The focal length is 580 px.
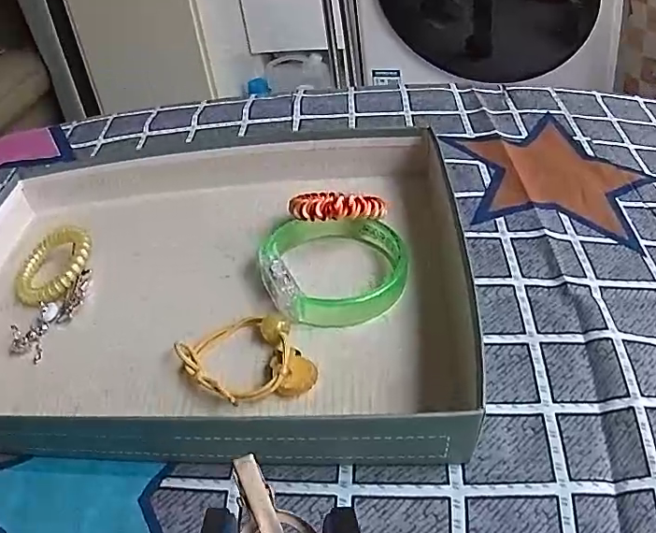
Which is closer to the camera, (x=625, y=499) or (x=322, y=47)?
(x=625, y=499)

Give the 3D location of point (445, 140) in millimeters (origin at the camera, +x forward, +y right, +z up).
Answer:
(405, 85, 93)

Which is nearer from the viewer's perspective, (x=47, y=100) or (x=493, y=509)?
(x=493, y=509)

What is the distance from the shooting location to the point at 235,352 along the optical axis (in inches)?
10.32

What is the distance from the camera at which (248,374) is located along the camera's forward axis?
252 mm

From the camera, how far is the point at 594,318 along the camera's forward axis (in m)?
0.261

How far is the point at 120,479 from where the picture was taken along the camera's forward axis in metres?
0.218

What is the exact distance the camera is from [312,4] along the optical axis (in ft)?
4.093

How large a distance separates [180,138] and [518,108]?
270 millimetres

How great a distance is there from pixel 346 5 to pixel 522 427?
43.15 inches

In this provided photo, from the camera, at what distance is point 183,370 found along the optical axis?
0.258m

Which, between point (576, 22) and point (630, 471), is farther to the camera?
point (576, 22)

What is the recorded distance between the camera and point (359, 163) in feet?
1.194

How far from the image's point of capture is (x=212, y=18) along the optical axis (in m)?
1.088

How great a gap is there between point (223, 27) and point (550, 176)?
3.237ft

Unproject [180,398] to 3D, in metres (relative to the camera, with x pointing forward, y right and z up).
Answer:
(0.245, -0.065, -0.058)

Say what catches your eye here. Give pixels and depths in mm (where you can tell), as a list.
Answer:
- yellow cord bracelet [239, 358]
- tray [196, 439]: 207 mm
- green bangle [338, 267]
- yellow coil band [52, 265]

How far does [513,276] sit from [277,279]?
0.402ft
